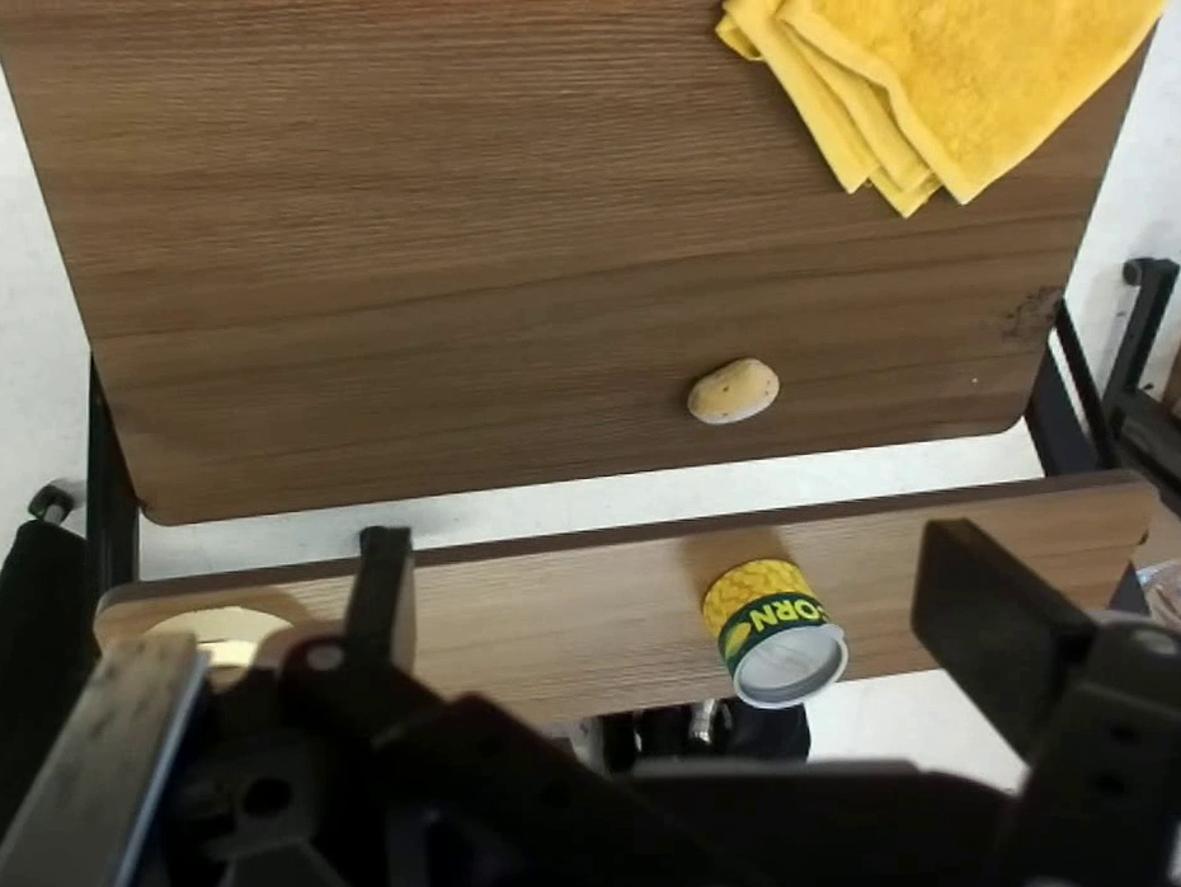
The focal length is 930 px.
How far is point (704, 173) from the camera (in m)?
0.551
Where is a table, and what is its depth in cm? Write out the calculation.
Pixel: (461, 254)
Endpoints: (66, 262), (1072, 262)
Apparent span = 1072 - 66 = 1006 px
Actual span: about 63.4 cm
Depth = focal length * actual span / apparent span = 930 * 63.4 / 1006 = 58.6 cm
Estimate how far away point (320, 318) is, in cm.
56.4
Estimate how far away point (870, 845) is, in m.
0.085
